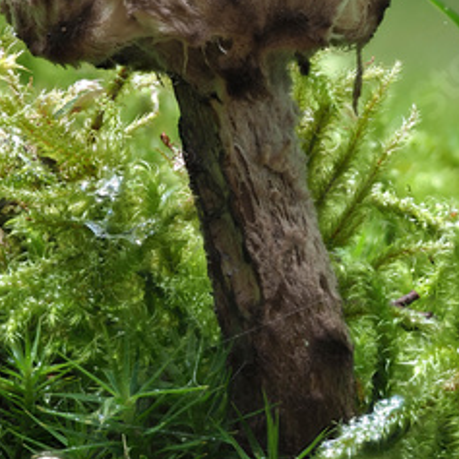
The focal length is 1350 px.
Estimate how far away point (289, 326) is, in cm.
22.1
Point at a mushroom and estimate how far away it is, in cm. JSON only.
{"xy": [223, 30], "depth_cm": 19.7}
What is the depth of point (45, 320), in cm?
25.0
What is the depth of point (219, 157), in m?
0.218
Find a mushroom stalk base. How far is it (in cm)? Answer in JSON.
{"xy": [264, 244], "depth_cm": 22.0}
